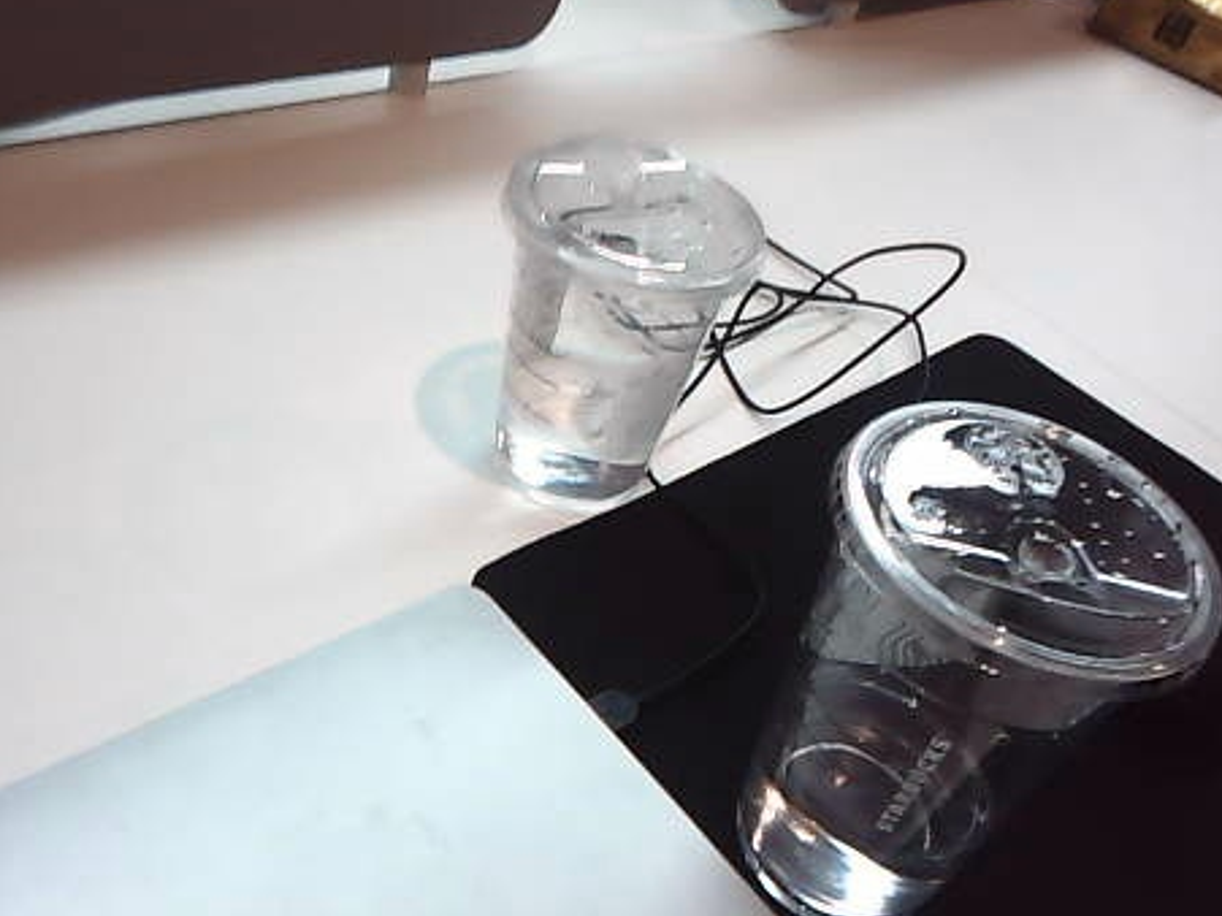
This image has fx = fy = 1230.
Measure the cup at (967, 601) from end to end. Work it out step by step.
Physical size ≈ 14.9 cm
Edges: (743, 794), (1128, 464)
Size in the image = √((1128 − 743)² + (794 − 464)²) = 507 px
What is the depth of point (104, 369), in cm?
51.5
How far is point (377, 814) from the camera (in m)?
0.364
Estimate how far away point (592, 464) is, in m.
0.497
